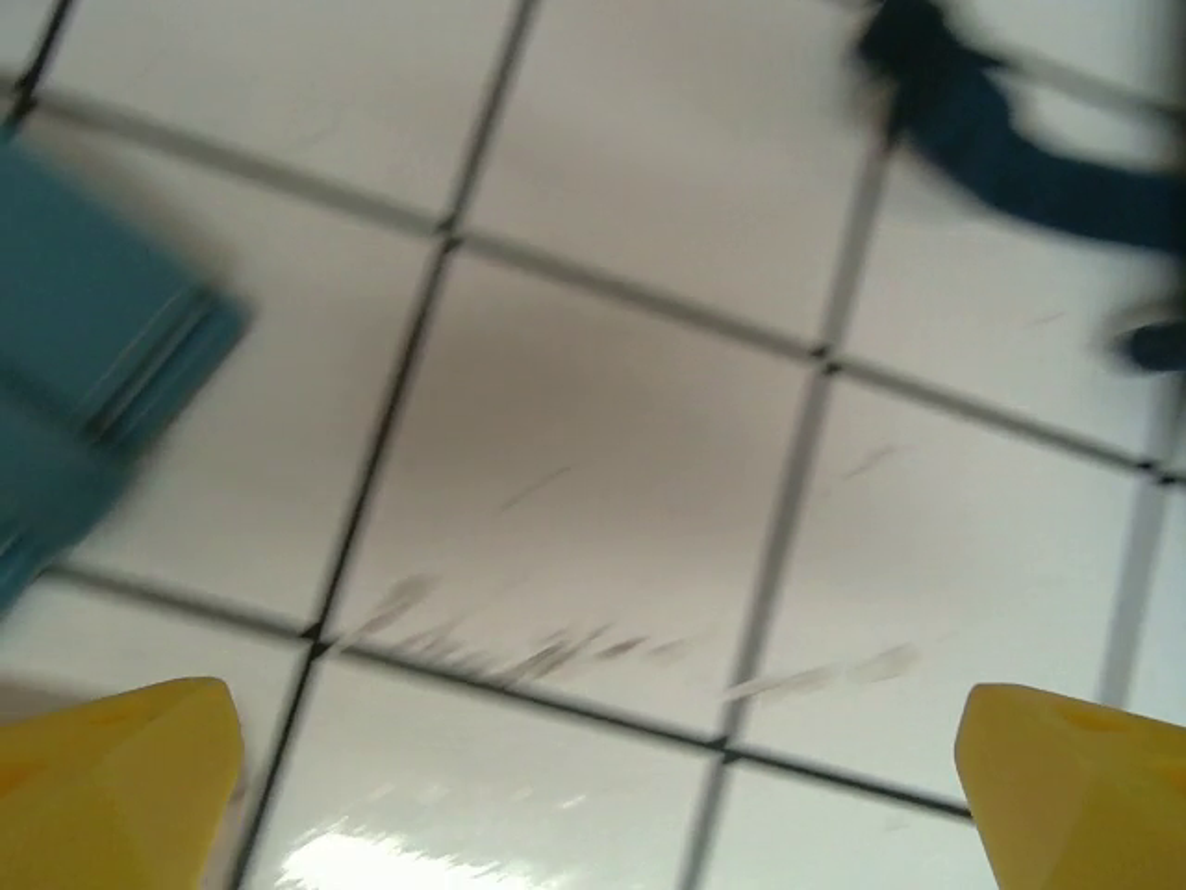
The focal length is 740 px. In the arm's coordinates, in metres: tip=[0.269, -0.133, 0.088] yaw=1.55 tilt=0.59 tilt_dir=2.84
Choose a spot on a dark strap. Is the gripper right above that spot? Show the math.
Dark strap: pixel (953, 110)
Going straight down, the gripper lands at: (536, 629)
Offset right in the image ≈ 0.103 m
Offset up in the image ≈ 0.129 m
Image right, in the arm's axes = (cos(yaw), sin(yaw)) = (cos(1.55), sin(1.55)) = (0.021, 1.000)
Image up, in the arm's axes = (-sin(yaw), cos(yaw)) = (-1.000, 0.021)
Move = offset right × image right + offset up × image up = 0.103 × (0.021, 1.000) + 0.129 × (-1.000, 0.021) = (-0.127, 0.106) m
New position = tip + move = (0.269, -0.133) + (-0.127, 0.106) = (0.142, -0.027) m
Length of the move = √((-0.127)² + 0.106²) = 0.165 m
Lined up (within 0.02 m)? 0.165 ≥ 0.02, so no
